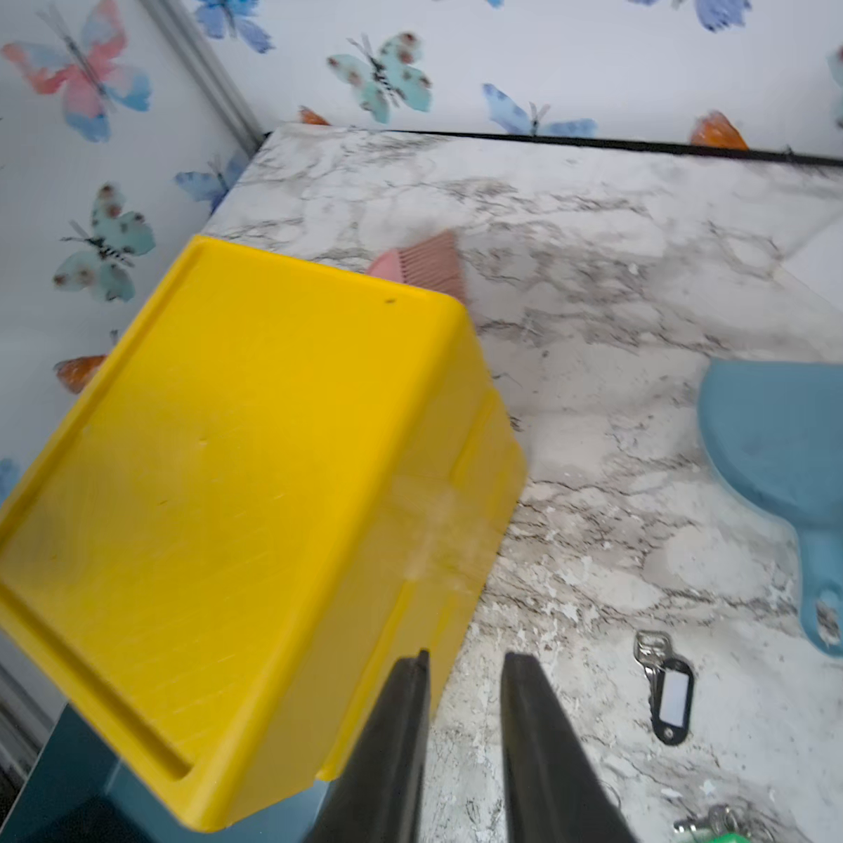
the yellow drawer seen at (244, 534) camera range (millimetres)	194
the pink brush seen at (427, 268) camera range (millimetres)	516
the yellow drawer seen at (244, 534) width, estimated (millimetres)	268
